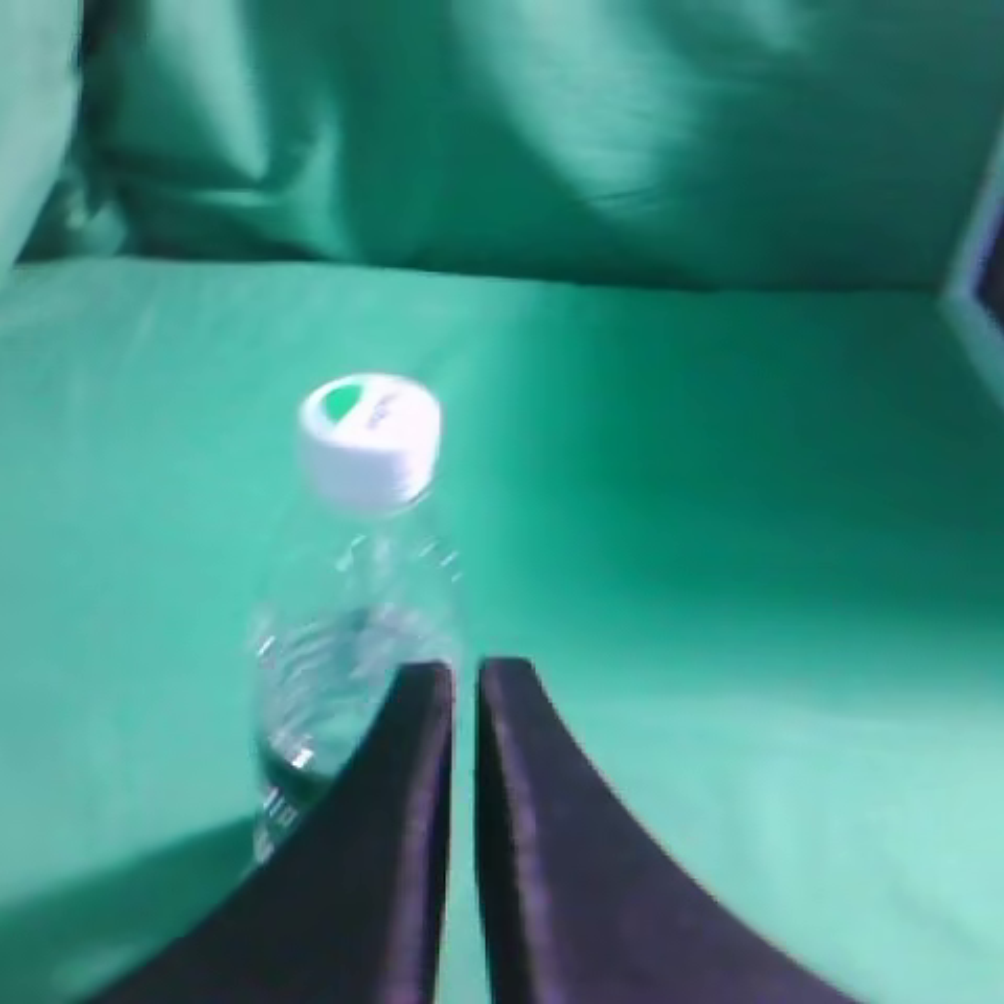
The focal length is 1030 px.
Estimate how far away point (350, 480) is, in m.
0.217
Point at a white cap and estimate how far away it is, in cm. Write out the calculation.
Position in the image: (371, 427)
Edge pixels: (370, 375), (370, 513)
Apparent size = 513 - 375 = 138 px
True size ≈ 3.0 cm
Distance from the camera = focal length * true size / apparent size = 1030 * 3.0 / 138 = 22.4 cm
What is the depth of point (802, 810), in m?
0.363
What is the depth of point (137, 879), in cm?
33.6
